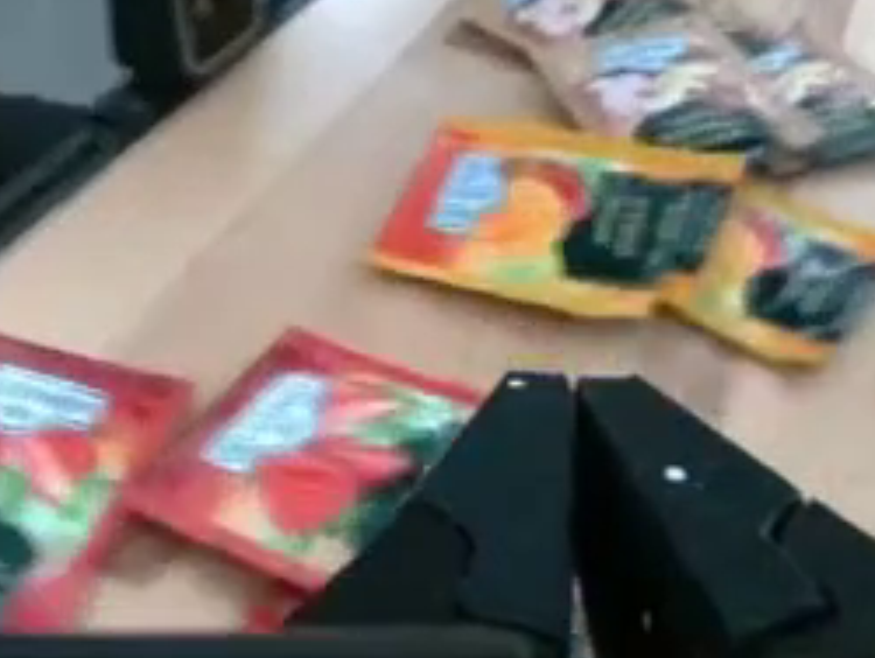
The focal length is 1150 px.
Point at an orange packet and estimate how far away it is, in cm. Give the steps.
Pixel: (558, 218)
Edge pixels: (403, 194), (707, 244)
Size in the image = √((707 − 403)² + (244 − 194)²) = 308 px
Actual size ≈ 8.4 cm
Distance from the camera = focal length × actual size / size in the image = 1150 × 8.4 / 308 = 31.4 cm
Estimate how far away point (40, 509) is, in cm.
23.1
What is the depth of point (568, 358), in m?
0.285
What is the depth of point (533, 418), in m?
0.092
